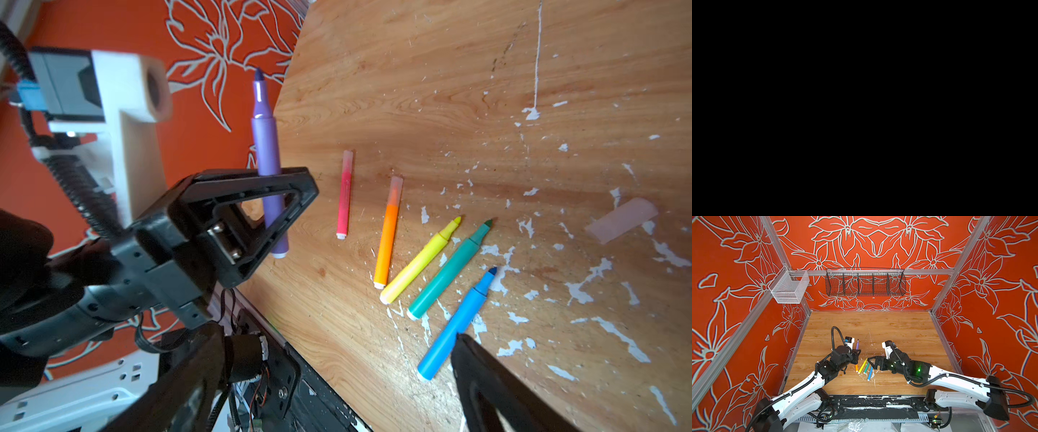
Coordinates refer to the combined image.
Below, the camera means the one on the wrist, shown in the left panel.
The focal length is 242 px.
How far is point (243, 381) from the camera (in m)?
0.41
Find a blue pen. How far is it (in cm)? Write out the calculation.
Position in the image: (455, 324)
Opposite edges: (421, 378), (496, 268)
Apparent span = √((496 - 421)² + (378 - 268)²) = 133 px
Actual span ≈ 12.1 cm
Depth = focal length · actual span / apparent span = 242 · 12.1 / 133 = 22.0 cm
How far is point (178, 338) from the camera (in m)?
0.32
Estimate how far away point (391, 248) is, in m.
0.30
